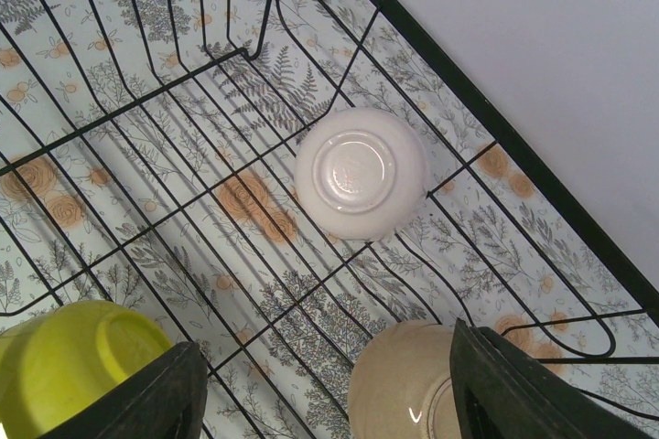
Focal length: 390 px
Prompt: What is the depth gap between the gripper fingertips and the tan bowl at pixel <401, 397>, along the approach direction only (cm)? Reply in plain English.
Response: About 10.3 centimetres along the axis.

Prompt: The white bowl at pixel <361, 165> — how far ahead of the fingertips along the approach axis (cm)? Reply in plain English.
Response: Approx. 20.2 centimetres.

Prompt: What up/down adjustment of the end effector, in its own frame, centers it on the tan bowl at pixel <401, 397> (cm)? Reply in plain English.
Response: Jog 13.1 centimetres down.

Prompt: What distance along the pointing axis separates the jaws from the yellow-green bowl at pixel <61, 357> (cm)? Reply in plain English.
Response: 6.4 centimetres more.

Prompt: Whether the yellow-green bowl at pixel <61, 357> is to the gripper's right.
Response: No

Prompt: Looking at this frame, should the TCP go left to align with the white bowl at pixel <361, 165>?
Response: No

